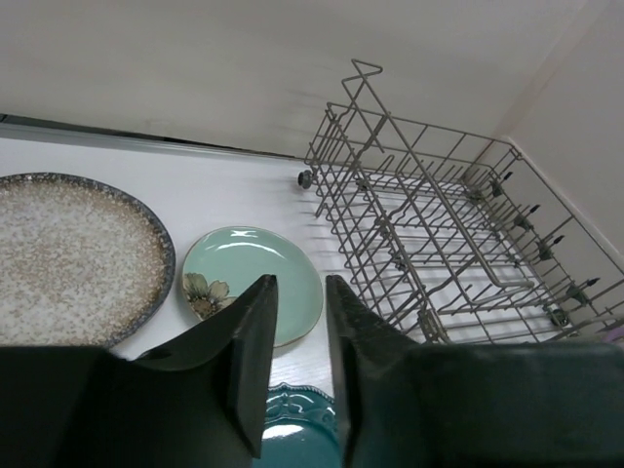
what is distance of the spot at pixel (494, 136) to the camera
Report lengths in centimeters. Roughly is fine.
97

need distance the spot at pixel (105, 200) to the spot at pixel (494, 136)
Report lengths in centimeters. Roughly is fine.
90

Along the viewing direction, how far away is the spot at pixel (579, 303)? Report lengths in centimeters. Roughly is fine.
74

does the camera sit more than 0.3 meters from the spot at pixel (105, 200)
yes

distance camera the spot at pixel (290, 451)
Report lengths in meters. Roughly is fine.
0.41

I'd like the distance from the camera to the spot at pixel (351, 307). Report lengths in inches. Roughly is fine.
4

